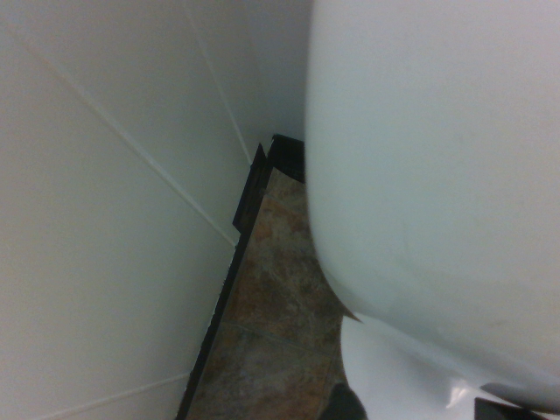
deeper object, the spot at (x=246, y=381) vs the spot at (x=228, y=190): spot at (x=246, y=381)
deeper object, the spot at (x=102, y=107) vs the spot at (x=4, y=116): spot at (x=102, y=107)
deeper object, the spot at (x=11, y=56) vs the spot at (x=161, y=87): spot at (x=161, y=87)
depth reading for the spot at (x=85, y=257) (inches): 13.2
